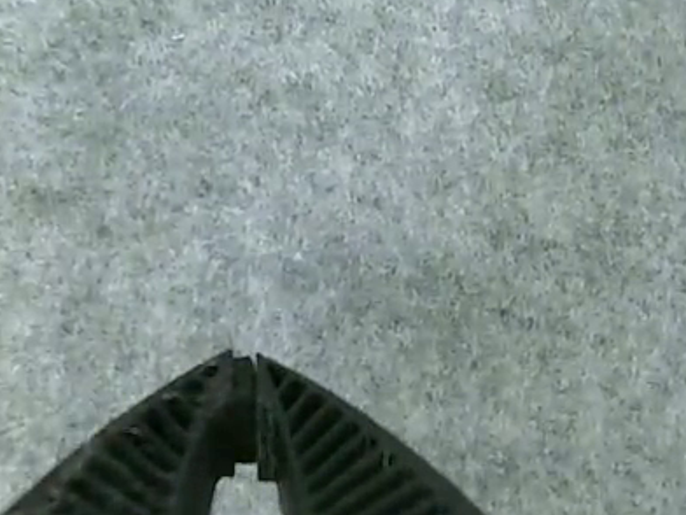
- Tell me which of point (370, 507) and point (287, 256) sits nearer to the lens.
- point (370, 507)
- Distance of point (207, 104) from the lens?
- 0.173 metres
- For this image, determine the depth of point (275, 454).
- 0.115 metres
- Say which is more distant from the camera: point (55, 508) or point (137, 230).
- point (137, 230)
